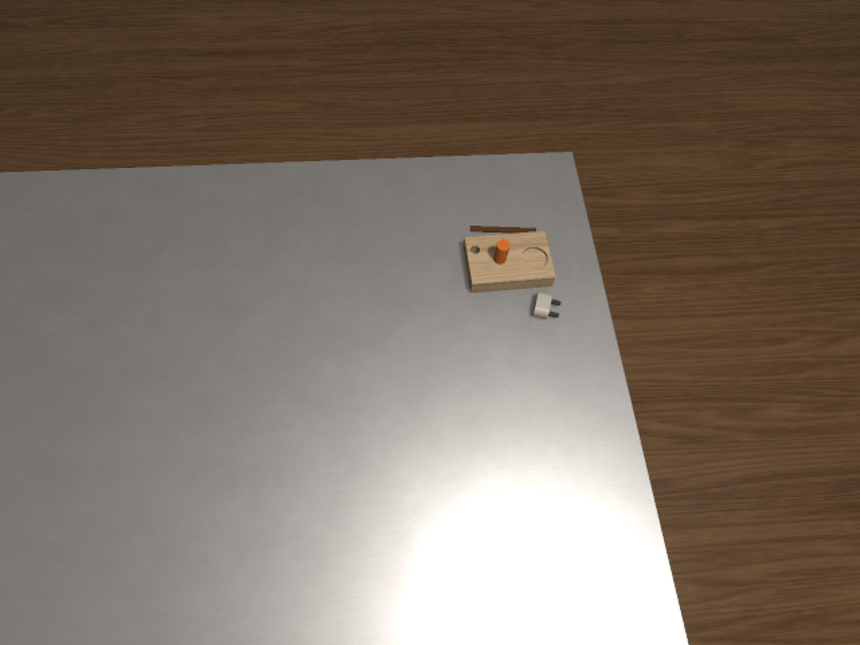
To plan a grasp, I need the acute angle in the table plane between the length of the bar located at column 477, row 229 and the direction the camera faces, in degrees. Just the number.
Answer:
87
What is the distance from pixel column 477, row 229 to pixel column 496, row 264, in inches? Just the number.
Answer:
4
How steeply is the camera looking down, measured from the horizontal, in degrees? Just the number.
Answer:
65
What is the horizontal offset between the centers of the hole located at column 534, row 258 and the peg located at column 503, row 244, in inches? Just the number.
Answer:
2
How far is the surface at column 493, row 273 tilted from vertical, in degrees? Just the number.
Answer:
90
